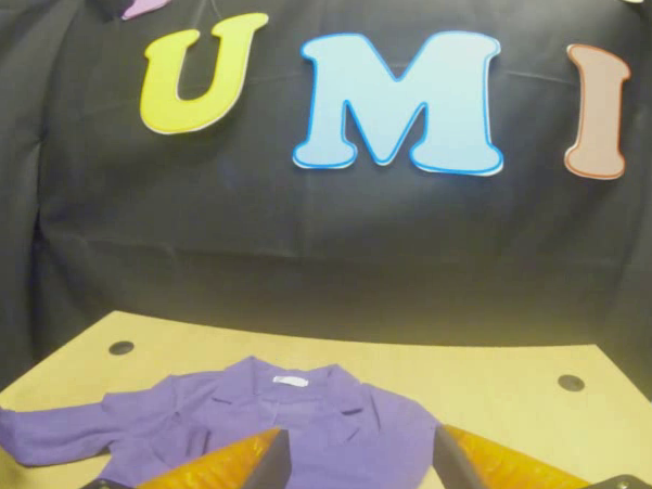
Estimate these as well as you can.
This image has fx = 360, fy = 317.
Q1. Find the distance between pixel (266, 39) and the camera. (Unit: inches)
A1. 22.8 in.

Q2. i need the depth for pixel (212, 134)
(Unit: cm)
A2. 62.6 cm.

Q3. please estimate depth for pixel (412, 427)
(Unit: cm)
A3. 35.5 cm.

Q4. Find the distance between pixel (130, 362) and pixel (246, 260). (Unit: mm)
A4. 315 mm.

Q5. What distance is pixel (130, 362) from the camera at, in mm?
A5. 527 mm.

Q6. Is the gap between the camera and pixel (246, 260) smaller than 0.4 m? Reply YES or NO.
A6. NO.

